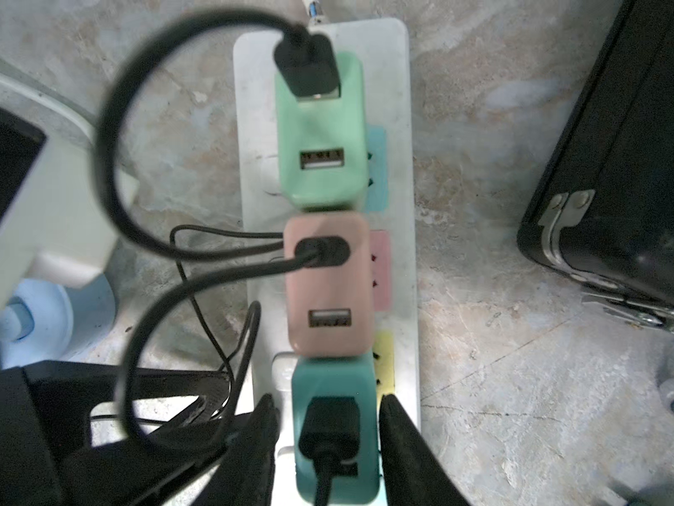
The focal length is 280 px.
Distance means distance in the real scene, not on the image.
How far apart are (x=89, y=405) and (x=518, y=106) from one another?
0.229 m

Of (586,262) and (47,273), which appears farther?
(586,262)

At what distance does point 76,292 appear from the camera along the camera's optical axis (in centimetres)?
13.7

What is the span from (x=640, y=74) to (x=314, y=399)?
158 millimetres

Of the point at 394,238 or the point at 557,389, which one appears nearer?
the point at 394,238

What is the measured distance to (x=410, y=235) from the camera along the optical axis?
12.7 centimetres

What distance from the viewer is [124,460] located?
0.231ft

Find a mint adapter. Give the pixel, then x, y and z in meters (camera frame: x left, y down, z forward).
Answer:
(317, 127), at (0.005, -0.032, 0.078)

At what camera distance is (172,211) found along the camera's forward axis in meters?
0.155

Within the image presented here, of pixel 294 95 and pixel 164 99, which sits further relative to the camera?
pixel 164 99

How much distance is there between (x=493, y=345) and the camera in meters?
0.160

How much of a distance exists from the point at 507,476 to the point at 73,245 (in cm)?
21.9

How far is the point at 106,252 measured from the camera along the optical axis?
2.63 inches

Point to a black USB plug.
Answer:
[328,427]

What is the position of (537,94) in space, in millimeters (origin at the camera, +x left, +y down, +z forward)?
(-104, -77, 152)

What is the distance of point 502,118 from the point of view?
15.3 cm

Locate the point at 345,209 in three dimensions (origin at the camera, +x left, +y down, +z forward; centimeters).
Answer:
(-0.3, -1.2, 8.7)

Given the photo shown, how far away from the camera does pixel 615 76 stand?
0.410ft
